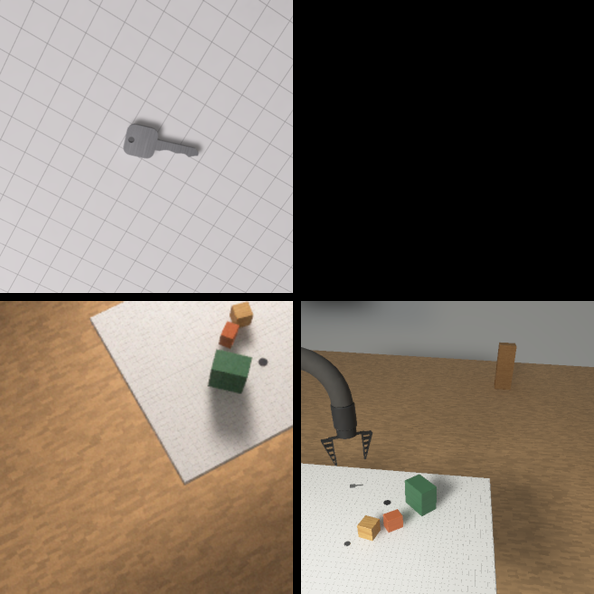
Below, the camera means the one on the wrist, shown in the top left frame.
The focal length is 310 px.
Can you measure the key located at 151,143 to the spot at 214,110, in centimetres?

Roughly 4.5 centimetres.

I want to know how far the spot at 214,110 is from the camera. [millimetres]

Roughly 195 millimetres.

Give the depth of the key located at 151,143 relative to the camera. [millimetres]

Roughly 196 millimetres.

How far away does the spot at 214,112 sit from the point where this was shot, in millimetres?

Roughly 196 millimetres.

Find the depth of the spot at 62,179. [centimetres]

Roughly 20.4 centimetres.

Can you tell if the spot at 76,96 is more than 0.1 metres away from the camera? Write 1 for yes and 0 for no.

1

